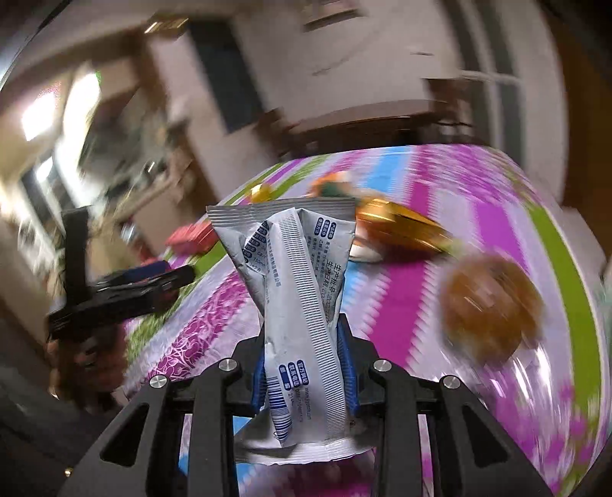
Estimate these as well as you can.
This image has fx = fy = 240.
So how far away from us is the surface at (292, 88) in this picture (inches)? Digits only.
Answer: 78.7
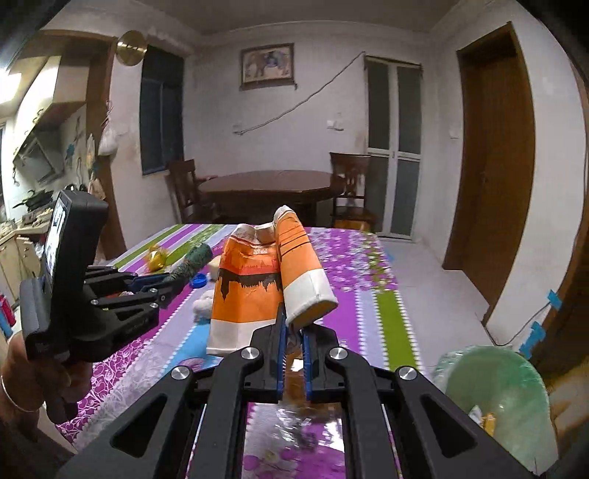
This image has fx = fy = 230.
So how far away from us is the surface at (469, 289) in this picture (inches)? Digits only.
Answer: 64.3
